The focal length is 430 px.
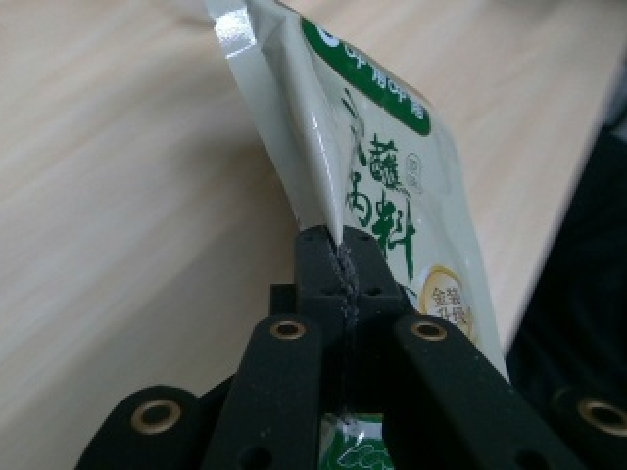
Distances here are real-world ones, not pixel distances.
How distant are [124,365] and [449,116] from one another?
0.20m

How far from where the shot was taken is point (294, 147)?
0.11m

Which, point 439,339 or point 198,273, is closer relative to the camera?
point 439,339

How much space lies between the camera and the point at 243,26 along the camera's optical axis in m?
0.12

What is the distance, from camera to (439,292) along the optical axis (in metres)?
0.13

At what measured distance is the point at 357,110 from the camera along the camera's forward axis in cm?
13.0

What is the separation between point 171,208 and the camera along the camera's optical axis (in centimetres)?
16.3

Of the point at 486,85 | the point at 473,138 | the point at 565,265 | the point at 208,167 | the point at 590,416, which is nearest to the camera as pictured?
the point at 590,416

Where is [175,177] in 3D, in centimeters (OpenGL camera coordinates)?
(-5.6, 2.3, -16.9)

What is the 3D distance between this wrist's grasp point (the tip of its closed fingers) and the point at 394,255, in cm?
1.9

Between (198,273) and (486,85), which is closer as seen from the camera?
(198,273)

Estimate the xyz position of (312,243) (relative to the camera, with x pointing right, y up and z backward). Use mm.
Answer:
(0, -2, -97)

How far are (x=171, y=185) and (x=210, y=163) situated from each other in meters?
0.02

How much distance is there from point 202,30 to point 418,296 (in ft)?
0.55

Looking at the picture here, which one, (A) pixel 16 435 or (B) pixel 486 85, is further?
(B) pixel 486 85

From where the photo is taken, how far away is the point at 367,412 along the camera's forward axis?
0.271 ft

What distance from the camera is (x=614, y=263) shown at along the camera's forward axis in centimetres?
32.6

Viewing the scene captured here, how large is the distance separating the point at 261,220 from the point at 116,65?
0.308 feet

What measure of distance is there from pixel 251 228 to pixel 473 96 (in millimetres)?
163

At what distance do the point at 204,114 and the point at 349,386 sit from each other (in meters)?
0.14

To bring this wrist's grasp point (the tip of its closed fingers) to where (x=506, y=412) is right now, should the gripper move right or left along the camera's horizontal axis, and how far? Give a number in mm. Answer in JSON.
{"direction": "right", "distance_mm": 20}

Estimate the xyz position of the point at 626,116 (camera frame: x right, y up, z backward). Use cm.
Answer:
(100.9, 38.4, -141.3)

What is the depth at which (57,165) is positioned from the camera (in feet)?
0.51

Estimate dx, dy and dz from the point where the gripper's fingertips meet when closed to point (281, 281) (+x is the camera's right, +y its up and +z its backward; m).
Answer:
(-0.018, -0.012, -0.054)

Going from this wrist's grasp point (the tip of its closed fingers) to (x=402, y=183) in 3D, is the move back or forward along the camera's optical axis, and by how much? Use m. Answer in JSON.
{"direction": "forward", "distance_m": 0.024}

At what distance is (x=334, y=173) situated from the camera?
0.10 m

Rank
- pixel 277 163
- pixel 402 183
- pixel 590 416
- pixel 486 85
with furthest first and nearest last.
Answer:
pixel 486 85 > pixel 402 183 > pixel 277 163 > pixel 590 416
